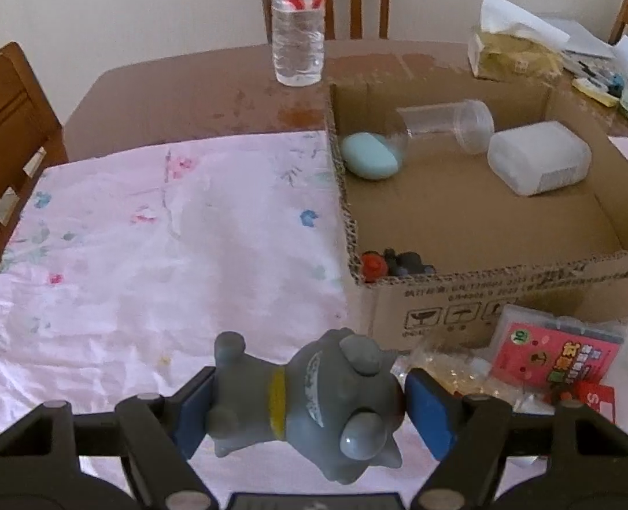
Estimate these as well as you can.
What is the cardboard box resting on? It is on a table partly covered by a pale cloth with a floral pattern.
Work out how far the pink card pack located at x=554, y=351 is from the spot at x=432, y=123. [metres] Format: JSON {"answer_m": 0.220}
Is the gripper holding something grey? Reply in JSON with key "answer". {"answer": "yes"}
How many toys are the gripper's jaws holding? Just one
